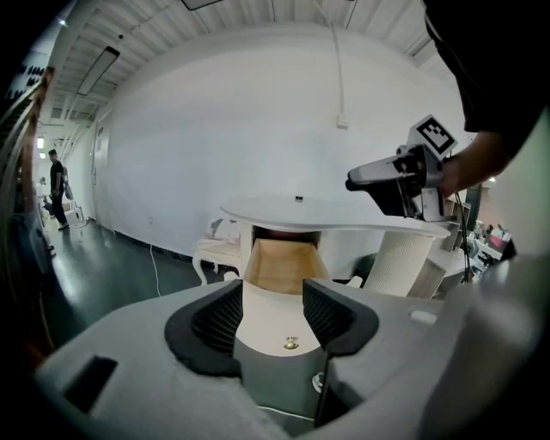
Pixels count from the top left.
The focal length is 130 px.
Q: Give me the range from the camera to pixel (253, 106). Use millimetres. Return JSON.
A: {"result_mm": 769}
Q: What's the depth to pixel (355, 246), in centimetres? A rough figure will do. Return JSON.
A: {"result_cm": 93}
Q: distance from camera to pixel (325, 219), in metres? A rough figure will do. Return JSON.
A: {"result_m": 0.37}
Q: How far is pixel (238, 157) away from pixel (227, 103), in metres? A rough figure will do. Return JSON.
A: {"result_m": 0.47}
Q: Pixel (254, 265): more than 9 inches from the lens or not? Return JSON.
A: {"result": true}
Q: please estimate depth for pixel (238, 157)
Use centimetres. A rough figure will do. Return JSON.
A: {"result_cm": 87}
